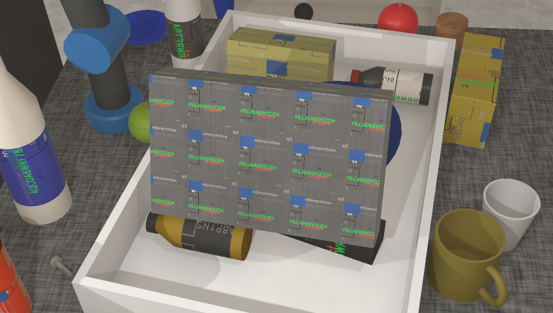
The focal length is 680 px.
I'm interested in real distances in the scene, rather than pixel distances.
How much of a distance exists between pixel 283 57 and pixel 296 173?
1.025ft

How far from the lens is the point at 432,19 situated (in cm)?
234.6

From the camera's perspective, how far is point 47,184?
3.008 feet

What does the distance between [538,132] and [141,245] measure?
63.9 centimetres

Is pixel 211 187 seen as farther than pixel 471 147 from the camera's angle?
No

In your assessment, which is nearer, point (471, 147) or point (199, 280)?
point (199, 280)

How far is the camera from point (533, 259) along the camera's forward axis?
89.8 centimetres

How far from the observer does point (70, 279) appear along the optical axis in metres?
0.89

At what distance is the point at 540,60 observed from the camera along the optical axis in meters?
1.20

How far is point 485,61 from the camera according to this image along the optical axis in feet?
3.45

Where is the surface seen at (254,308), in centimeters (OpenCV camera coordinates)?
(-2.8, 19.2, 85.0)

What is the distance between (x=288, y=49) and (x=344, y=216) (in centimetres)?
35.1

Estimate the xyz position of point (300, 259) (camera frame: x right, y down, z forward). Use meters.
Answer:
(0.032, 0.138, 0.902)

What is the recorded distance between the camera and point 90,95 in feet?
3.63

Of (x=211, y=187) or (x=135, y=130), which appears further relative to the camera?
(x=135, y=130)

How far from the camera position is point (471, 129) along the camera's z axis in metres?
1.03

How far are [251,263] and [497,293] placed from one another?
320 millimetres
